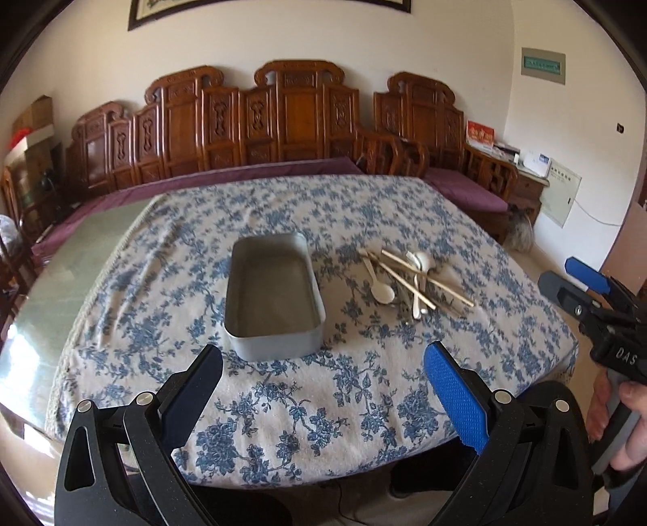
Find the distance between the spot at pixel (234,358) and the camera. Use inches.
11.6in.
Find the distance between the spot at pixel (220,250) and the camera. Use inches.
18.5in.
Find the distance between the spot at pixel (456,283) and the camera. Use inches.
16.7in.
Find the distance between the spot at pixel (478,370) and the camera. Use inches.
11.2in.
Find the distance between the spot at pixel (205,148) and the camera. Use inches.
47.1in.
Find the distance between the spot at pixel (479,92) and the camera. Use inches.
48.3in.
